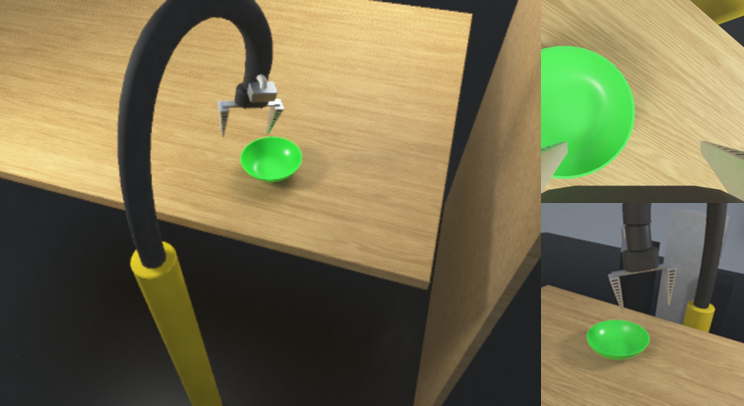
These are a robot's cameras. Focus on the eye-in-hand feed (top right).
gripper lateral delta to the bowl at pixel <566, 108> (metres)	left 0.081
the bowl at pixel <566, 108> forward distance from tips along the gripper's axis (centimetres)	9.4
